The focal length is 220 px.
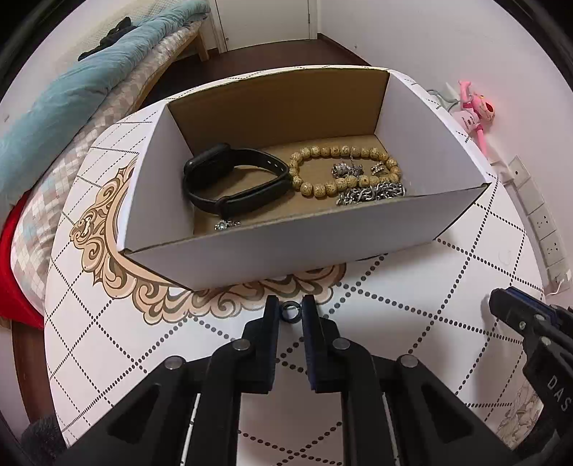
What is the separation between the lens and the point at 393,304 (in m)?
0.124

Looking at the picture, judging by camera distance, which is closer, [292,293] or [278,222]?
[278,222]

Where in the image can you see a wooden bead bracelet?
(344, 171)

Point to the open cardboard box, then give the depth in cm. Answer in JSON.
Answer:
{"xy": [287, 247], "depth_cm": 9.5}

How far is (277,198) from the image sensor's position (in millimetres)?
159

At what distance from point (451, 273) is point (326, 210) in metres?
0.125

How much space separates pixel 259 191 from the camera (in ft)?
0.478

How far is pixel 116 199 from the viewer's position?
0.184m

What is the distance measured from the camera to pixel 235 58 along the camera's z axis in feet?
4.545

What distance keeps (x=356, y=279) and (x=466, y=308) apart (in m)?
0.093

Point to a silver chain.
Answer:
[373, 195]

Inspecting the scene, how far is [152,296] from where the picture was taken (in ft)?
0.449

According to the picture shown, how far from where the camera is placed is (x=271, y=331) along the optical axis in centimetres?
8.9

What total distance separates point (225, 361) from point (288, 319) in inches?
2.50

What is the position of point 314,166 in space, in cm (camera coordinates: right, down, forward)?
(2.2, -5.3, 17.2)

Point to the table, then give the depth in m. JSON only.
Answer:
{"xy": [142, 341], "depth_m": 0.122}

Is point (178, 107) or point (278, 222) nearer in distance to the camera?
point (278, 222)

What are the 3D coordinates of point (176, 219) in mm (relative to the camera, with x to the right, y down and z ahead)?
(-69, -9, 127)

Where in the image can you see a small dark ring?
(290, 311)

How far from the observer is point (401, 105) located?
0.132 meters

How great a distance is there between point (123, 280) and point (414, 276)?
222 millimetres

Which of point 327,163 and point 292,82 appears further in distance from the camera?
point 327,163

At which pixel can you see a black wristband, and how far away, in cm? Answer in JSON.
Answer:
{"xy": [233, 182], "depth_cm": 17.1}
